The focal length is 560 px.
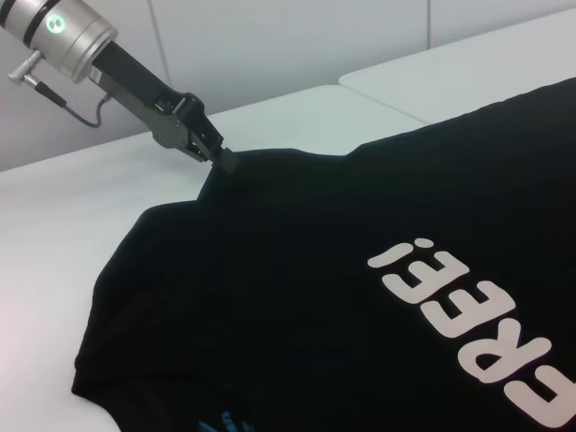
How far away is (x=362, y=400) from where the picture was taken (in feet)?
1.001

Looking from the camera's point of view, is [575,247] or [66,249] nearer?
[575,247]

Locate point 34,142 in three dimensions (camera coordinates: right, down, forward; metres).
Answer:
(-0.315, -0.091, 0.716)

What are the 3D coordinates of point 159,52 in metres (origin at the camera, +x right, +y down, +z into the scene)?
(-0.163, -0.208, 0.728)

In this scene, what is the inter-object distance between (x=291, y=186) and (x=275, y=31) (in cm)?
33.3

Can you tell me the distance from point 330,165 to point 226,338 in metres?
0.238

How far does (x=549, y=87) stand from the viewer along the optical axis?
2.123ft

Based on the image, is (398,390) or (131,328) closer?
(398,390)

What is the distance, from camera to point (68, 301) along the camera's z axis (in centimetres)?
42.3

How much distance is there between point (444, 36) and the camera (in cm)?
86.1

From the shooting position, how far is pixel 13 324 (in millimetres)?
409

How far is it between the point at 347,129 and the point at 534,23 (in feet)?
1.471

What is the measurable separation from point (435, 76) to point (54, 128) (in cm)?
49.0

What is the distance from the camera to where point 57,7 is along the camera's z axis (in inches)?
18.24

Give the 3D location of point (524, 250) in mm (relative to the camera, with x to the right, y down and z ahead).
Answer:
(166, 24, 398)

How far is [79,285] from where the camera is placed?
17.31 inches

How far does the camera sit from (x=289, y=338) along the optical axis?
1.157 feet

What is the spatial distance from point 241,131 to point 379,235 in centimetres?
28.5

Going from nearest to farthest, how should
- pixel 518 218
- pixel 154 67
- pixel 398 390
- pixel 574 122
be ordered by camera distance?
1. pixel 398 390
2. pixel 518 218
3. pixel 574 122
4. pixel 154 67

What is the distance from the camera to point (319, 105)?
708 millimetres

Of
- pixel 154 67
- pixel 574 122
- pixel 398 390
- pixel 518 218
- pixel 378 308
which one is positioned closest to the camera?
pixel 398 390

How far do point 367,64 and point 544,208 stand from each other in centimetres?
45.6

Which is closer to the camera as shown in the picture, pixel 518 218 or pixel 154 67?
pixel 518 218
